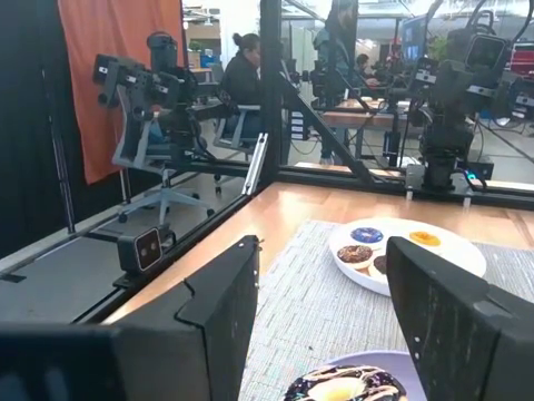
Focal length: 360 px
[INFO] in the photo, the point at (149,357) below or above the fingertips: below
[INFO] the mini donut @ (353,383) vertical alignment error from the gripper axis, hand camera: 5.7 inches down
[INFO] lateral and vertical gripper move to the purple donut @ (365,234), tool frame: 4.2 inches to the right and 6.8 inches down
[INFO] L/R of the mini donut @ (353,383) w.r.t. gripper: right
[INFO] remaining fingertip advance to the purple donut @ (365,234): 15.1 inches
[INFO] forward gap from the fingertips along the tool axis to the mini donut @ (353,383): 3.5 inches
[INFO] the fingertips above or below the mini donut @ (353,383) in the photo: above
